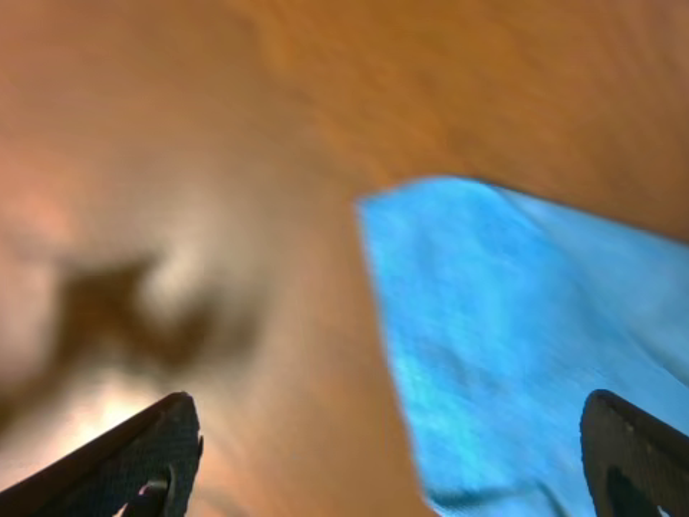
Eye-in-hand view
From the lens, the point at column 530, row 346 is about three hundred two millimetres away.
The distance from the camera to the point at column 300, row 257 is three hundred twenty-two millimetres.
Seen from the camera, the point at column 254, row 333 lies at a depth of three hundred twenty-four millimetres.
